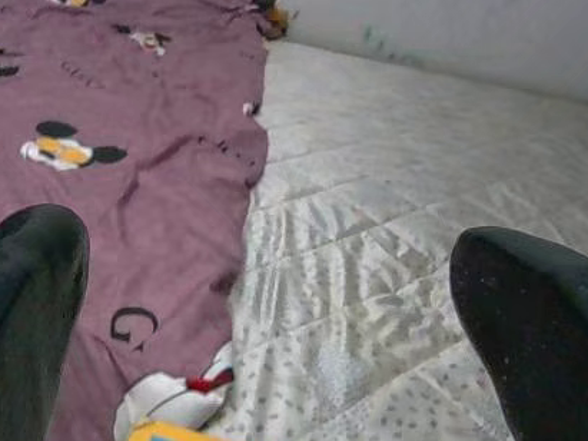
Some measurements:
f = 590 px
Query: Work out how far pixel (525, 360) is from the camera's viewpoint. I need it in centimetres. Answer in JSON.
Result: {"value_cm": 8.4}
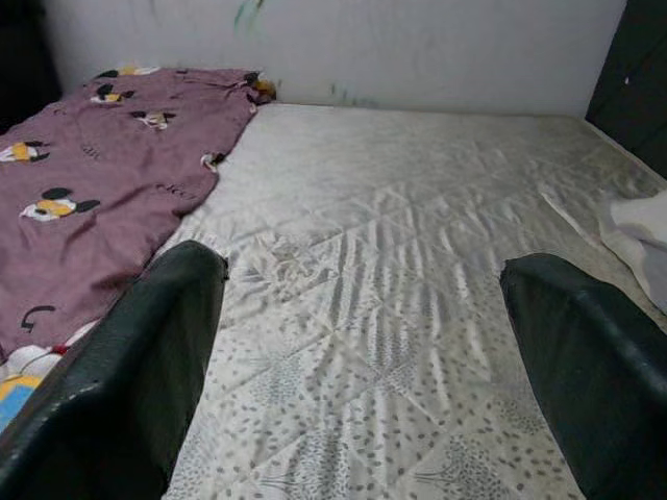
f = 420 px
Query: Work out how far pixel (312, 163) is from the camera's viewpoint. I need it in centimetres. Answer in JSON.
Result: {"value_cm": 107.9}
